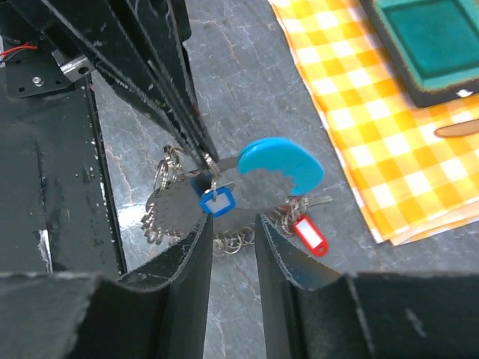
If you had to nudge the red tag @ (304,228) out of the gripper's reach, which direction, left or right, in the camera frame would you nudge it?
=> right
If someone at the camera is told to take the rightmost of the two, which do they pick, the red tag @ (304,228) or the small blue tag @ (220,206)?
=> the red tag
